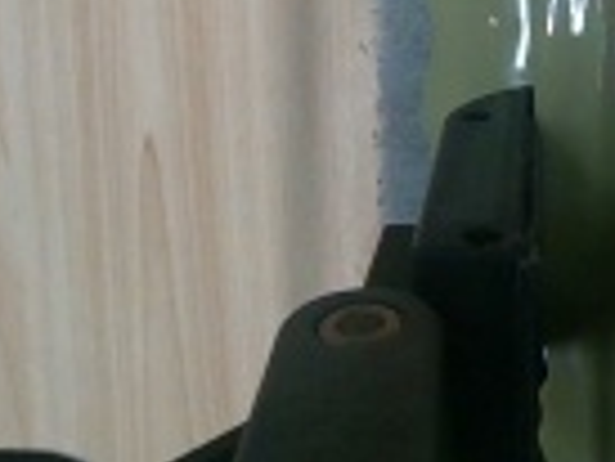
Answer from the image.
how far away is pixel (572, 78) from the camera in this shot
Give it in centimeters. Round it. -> About 9cm
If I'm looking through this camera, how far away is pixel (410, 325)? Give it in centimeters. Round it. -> About 7cm
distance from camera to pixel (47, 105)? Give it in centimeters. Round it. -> About 25cm
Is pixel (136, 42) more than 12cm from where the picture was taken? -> Yes
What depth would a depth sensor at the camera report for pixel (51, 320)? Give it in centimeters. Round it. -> About 27cm
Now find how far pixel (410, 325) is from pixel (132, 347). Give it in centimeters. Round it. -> About 18cm
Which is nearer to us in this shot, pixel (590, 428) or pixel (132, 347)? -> Pixel (590, 428)
